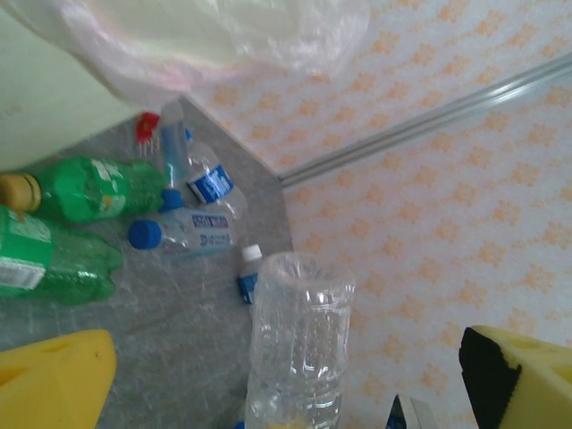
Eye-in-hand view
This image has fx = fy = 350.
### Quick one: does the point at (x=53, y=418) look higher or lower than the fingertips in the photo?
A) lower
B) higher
A

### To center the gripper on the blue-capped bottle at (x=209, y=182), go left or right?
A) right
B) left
B

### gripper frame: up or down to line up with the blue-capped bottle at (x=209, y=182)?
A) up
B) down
B

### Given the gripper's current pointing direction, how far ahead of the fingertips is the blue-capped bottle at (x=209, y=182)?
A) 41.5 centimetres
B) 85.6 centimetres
A

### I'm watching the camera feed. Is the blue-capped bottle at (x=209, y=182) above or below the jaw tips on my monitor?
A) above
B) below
A

